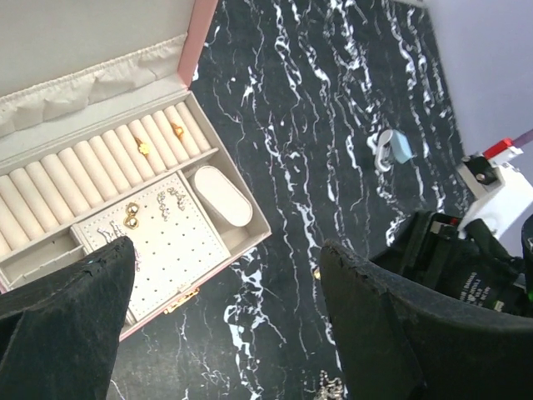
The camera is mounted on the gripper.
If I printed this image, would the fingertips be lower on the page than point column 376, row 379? no
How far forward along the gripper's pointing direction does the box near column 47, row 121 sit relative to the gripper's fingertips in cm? 16.3 centimetres
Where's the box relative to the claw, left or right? left
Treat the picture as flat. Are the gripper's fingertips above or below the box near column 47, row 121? below
